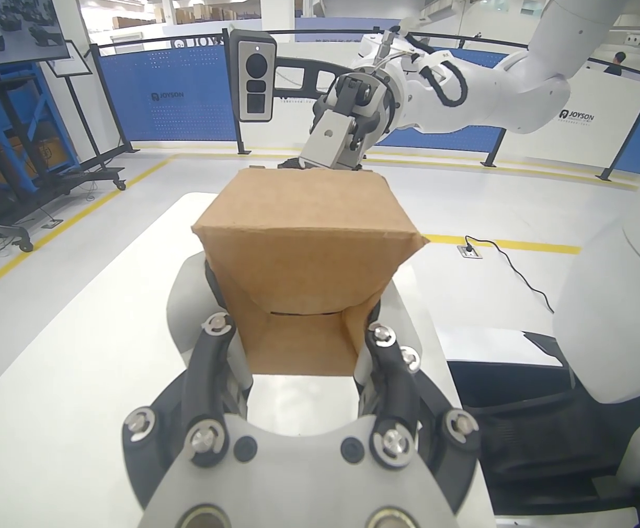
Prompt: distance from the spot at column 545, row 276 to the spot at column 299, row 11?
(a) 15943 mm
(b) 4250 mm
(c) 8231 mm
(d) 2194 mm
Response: b

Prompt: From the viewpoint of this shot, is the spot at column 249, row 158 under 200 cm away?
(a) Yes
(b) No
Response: b

